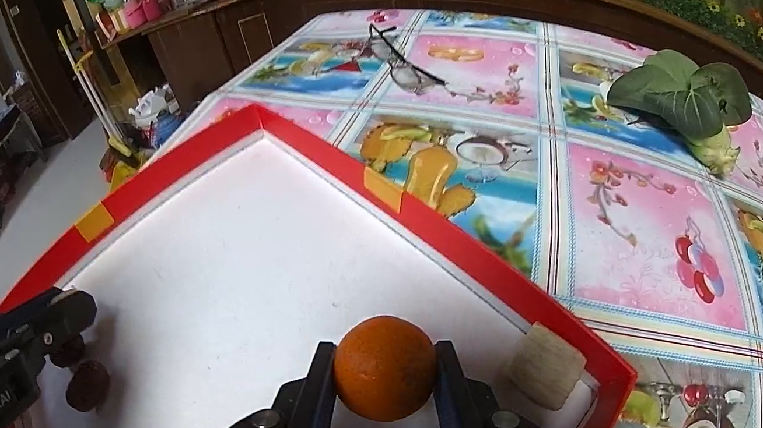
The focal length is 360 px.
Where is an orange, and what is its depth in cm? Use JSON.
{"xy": [384, 361], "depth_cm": 9.6}
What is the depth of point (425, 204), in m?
0.141
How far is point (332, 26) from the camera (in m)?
0.351
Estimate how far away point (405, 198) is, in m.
0.147
